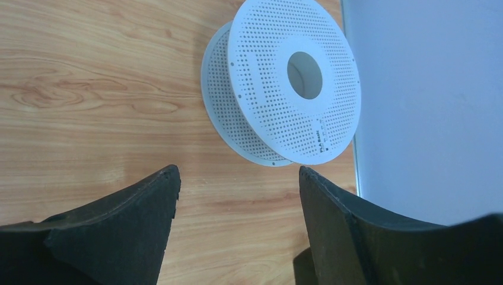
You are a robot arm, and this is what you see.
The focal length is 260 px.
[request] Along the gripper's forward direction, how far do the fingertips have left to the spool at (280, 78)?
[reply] 134 mm.
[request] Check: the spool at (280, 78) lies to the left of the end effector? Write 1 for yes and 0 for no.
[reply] 0
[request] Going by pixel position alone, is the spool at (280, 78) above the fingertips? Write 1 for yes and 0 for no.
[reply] 1.
